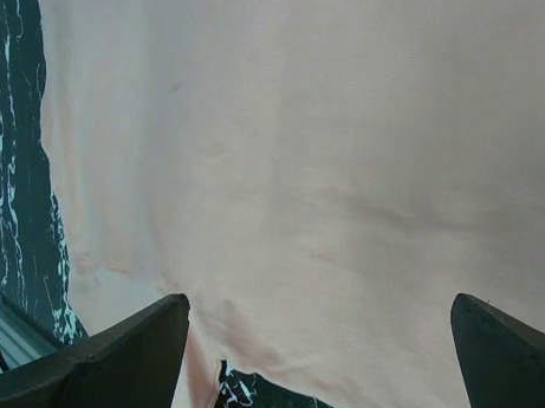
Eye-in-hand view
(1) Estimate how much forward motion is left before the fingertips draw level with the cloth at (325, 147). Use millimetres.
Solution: Still 110 mm.
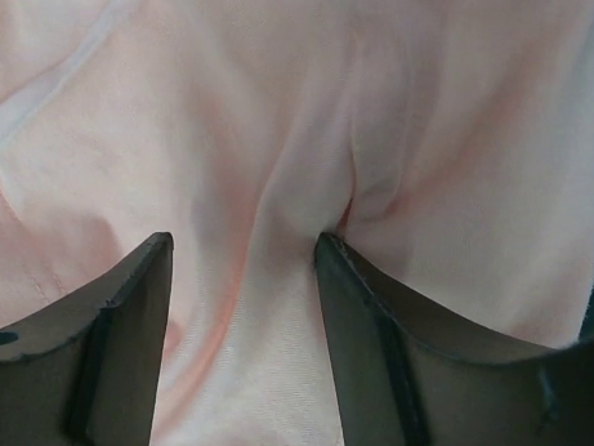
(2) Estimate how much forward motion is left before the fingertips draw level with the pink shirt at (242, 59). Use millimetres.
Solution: Still 38 mm.
